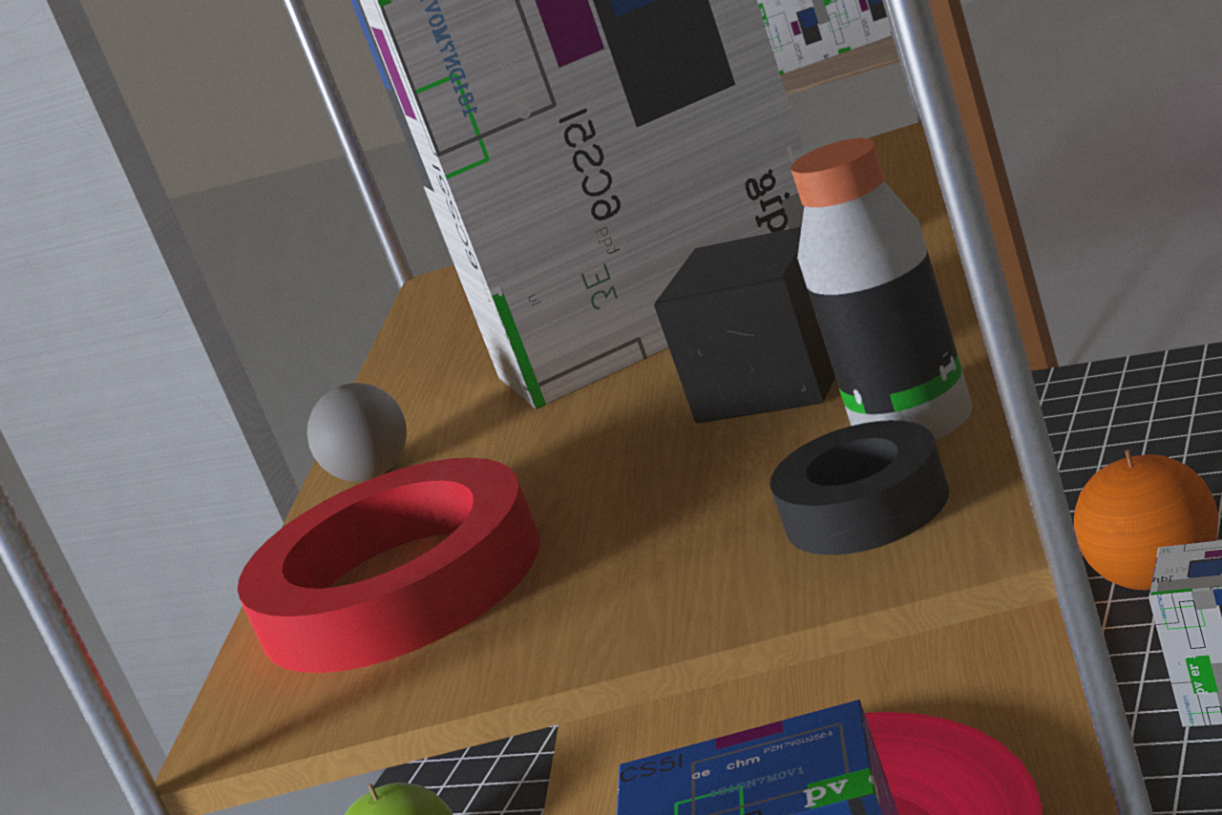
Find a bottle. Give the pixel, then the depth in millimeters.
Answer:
(875, 293), 650 millimeters

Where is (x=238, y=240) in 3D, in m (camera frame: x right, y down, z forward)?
(-1.092, -0.488, 5.518)

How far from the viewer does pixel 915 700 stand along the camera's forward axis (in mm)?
1040

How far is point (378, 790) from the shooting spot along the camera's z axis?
1.04 metres

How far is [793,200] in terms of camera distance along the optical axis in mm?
846

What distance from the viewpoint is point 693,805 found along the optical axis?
0.72m

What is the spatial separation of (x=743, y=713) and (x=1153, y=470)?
0.27 metres

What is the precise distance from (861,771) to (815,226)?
0.20 metres

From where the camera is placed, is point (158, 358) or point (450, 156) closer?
point (450, 156)

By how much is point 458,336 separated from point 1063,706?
37.1cm

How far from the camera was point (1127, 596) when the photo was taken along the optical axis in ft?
3.55

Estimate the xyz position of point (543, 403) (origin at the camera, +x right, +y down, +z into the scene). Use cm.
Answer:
(-3.0, -0.2, 83.1)

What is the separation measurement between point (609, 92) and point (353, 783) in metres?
1.81

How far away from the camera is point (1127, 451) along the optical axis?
1060mm

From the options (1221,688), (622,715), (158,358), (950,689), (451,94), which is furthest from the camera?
(158,358)

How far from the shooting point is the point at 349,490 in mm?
751

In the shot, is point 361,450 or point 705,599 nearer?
point 705,599

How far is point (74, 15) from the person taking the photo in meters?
2.12
